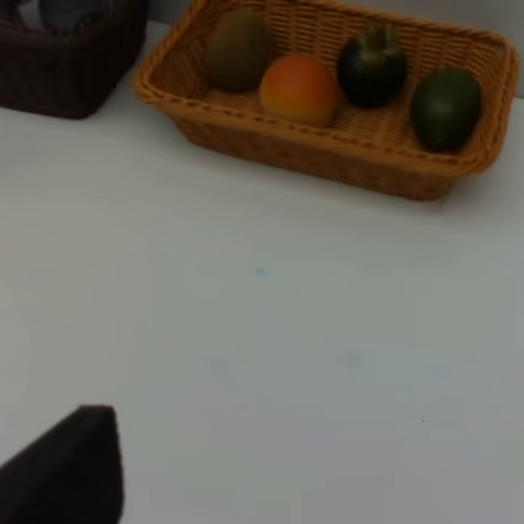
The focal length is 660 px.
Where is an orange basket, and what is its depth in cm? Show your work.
Pixel: (302, 147)
Opposite edges: (150, 54), (506, 126)
Size in the image = √((506 − 150)² + (126 − 54)²) = 363 px
Actual size ≈ 29.2 cm
Depth = focal length × actual size ÷ size in the image = 660 × 29.2 ÷ 363 = 53.1 cm
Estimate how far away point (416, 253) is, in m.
0.519
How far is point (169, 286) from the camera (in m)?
0.487
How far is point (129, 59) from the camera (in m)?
0.619
